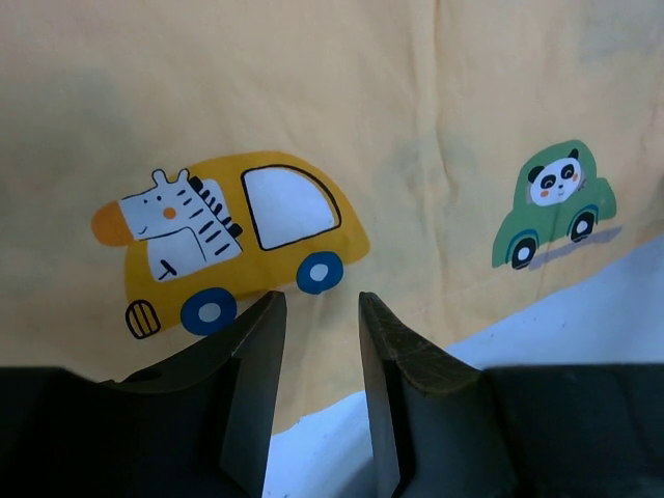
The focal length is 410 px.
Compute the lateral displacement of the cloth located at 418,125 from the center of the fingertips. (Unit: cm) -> Estimate: 4 centimetres right.
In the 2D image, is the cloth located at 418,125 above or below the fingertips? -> In the 2D image, the cloth located at 418,125 is above the fingertips.
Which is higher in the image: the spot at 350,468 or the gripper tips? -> The gripper tips are higher in the image.
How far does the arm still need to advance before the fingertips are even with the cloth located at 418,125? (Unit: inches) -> Roughly 2 inches.
